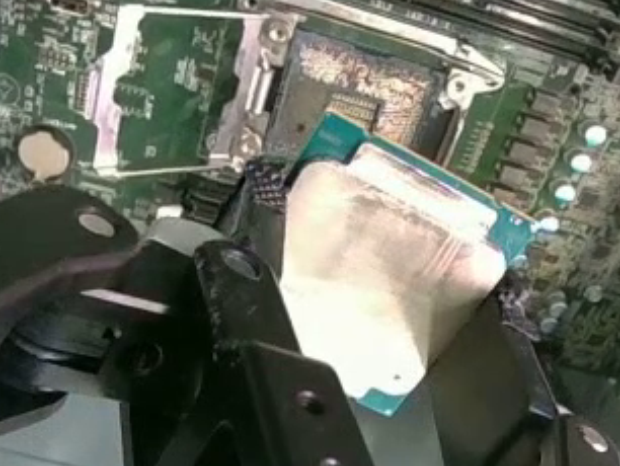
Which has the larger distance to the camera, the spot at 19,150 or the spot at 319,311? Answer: the spot at 19,150
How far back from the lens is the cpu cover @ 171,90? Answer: 31.7 cm
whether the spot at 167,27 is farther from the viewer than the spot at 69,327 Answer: yes
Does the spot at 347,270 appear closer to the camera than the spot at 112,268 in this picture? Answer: no
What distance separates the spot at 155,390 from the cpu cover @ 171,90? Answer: 22.4 cm
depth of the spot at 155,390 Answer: 10.9 cm
